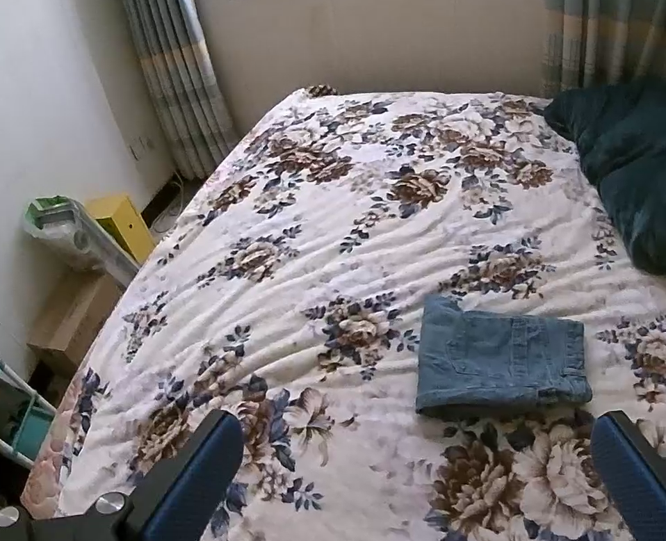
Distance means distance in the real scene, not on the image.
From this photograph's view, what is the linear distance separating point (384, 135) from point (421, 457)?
103.2 cm

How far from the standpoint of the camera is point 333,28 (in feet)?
5.52

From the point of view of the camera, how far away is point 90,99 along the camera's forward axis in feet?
5.72

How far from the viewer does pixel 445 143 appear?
1.24 metres

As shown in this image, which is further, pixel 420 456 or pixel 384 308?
pixel 384 308

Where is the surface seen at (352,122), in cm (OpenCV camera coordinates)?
(5.4, -52.2, 145.4)

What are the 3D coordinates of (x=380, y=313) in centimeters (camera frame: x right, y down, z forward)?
(9.4, 8.5, 84.2)

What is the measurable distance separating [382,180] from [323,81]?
0.98 metres

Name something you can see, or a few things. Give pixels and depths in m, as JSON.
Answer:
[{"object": "pants", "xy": [502, 359], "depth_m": 0.681}, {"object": "bed", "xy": [342, 247], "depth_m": 0.998}]

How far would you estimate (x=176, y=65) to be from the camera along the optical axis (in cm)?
187.6

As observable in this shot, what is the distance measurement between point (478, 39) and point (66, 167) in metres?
1.90

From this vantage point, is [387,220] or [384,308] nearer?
[384,308]

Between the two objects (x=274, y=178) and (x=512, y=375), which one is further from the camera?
(x=274, y=178)

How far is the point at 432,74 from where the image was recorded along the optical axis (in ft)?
5.51

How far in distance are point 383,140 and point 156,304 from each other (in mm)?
838

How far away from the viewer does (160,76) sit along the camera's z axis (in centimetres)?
193.1

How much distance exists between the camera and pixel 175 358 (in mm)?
865

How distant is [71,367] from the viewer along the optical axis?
1426 millimetres
